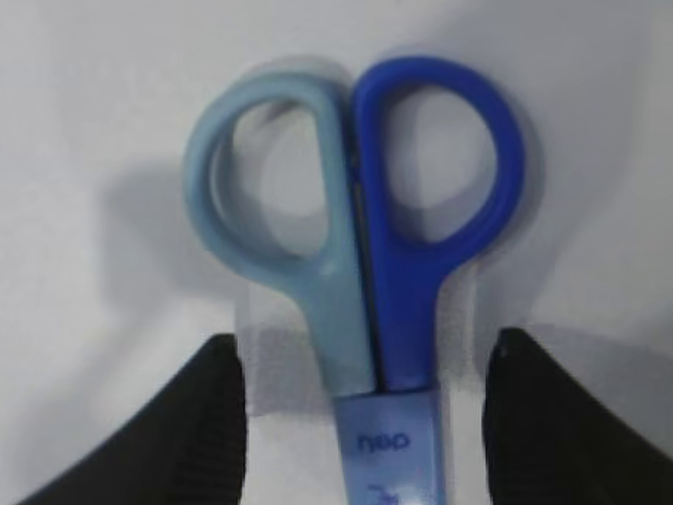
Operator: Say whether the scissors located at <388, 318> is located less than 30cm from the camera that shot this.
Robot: yes
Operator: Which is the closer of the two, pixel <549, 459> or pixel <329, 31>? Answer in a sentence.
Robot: Pixel <549, 459> is in front.
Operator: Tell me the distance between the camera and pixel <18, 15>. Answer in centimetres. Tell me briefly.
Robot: Depth: 11.3cm.
